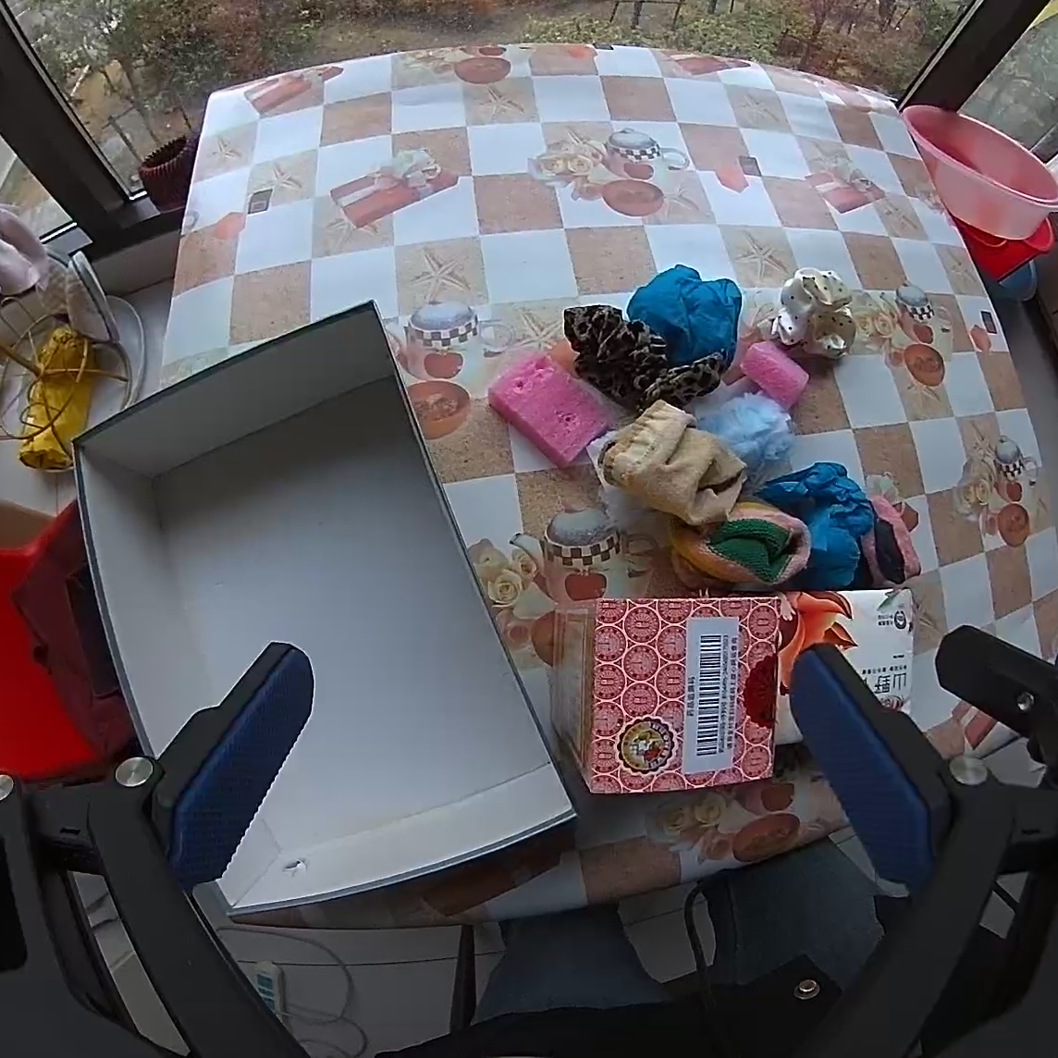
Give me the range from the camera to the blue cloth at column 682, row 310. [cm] approximately 34.7 centimeters
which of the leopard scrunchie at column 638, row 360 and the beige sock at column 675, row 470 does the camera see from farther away the leopard scrunchie
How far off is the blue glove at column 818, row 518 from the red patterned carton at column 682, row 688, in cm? approximately 17.4 centimeters
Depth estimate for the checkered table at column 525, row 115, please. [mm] approximately 427 millimeters
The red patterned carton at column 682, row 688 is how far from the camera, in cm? approximately 20.1 centimeters
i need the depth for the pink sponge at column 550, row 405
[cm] approximately 35.5 centimeters
